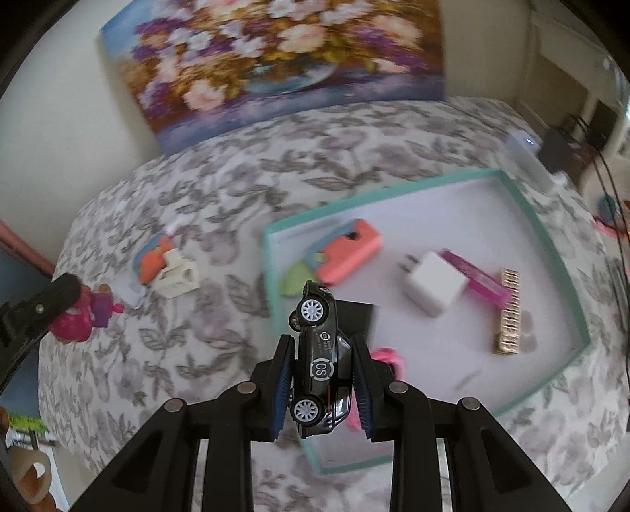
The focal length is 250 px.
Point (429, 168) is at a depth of 27 cm.
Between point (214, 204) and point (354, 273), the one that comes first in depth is point (354, 273).
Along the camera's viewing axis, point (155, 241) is 27 cm out.
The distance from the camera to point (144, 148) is 48 cm.
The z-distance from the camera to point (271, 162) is 33 cm.
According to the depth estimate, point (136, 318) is 26 cm from the camera.
